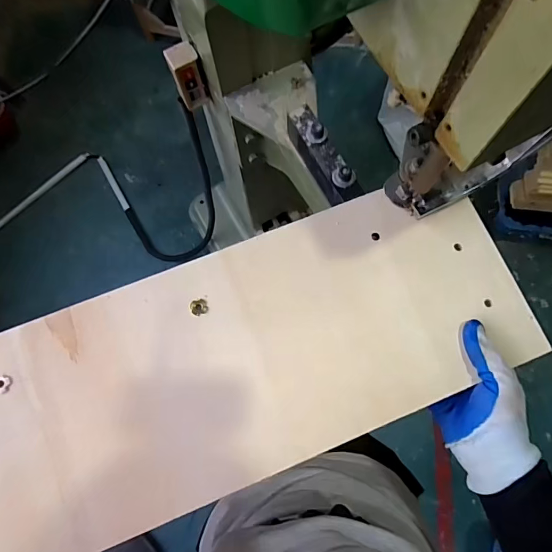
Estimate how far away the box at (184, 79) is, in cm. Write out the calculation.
Edge pixels: (175, 44), (200, 106)
Real size ≈ 12.3 cm
Size in the image = √((200 - 175)² + (106 - 44)²) = 67 px
Focal length ≈ 400 px
Depth = focal length × real size / size in the image = 400 × 12.3 / 67 = 73.4 cm
